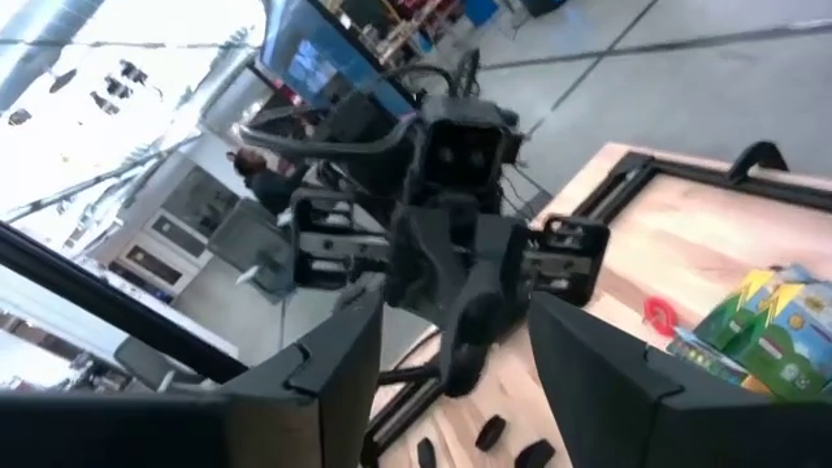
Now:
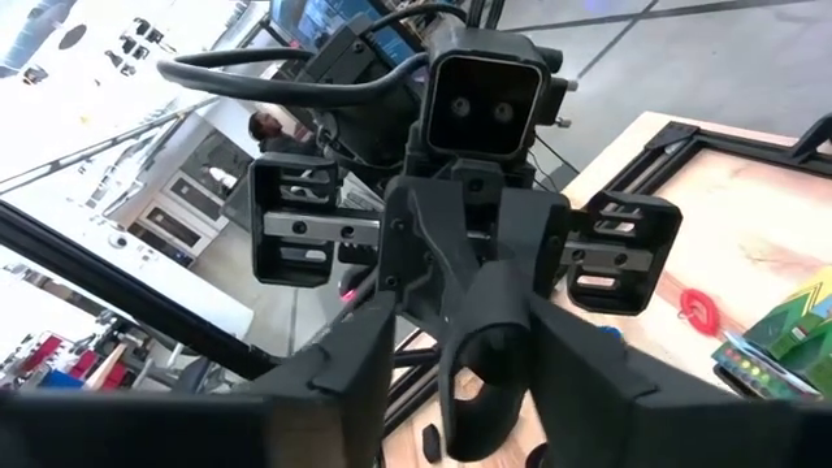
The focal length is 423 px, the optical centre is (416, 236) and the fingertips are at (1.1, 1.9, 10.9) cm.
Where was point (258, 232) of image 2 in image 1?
[296, 248]
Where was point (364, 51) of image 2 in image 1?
[369, 108]
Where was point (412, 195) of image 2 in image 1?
[413, 219]
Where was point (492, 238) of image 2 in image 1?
[471, 251]
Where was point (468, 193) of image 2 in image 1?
[453, 217]
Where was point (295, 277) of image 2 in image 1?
[322, 284]
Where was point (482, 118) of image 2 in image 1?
[462, 162]
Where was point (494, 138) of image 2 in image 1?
[470, 177]
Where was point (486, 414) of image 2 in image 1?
[472, 363]
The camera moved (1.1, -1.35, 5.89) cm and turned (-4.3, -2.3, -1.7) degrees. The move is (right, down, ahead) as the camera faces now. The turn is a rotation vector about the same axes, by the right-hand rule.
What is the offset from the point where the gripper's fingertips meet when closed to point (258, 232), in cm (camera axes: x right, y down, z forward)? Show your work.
Match in image 1: (296, 248)
Lens distortion: small
With the camera's turn undone = (296, 248) rotated by (4.3, 2.3, 1.7) degrees = (314, 213)
Parallax in x = 314 - 258 = 56 px
Pixels from centre = 314 - 416 = -102 px
Depth = (focal length · move right - pixels from centre · move ahead) / parallax = (423 · 1.1 - (-102) · 5.89) / 56 = (465.3 - (-600.78)) / 56 = 1066.08 / 56 = 19.0 cm
Right of the camera = (x - centre x) · depth / focal length = (258 - 416) · 19.0 / 423 = -7.1 cm
Down from the camera = (y - centre y) · depth / focal length = (232 - 236) · 19.0 / 423 = -0.2 cm
From the fingertips = (right, down, depth) - fingertips = (-7.1, -0.2, 19.0) - (1.1, 1.9, 10.9) = (-8.2, -2.1, 8.1) cm
Is that point where the fingertips would close? no
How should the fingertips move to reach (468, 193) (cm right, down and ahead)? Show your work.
Match in image 1: (453, 217)
Lens distortion: small, but there's too little parallax to triangulate reliably
Estimated depth ≈ 17.5 cm
Right of the camera = (x - centre x) · depth / focal length = (468 - 416) · 17.5 / 423 = 2.2 cm
Down from the camera = (y - centre y) · depth / focal length = (193 - 236) · 17.5 / 423 = -1.8 cm
From the fingertips = (right, down, depth) - fingertips = (2.2, -1.8, 17.5) - (1.1, 1.9, 10.9) = (1.1, -3.7, 6.6) cm
Is that point where the fingertips would close? no
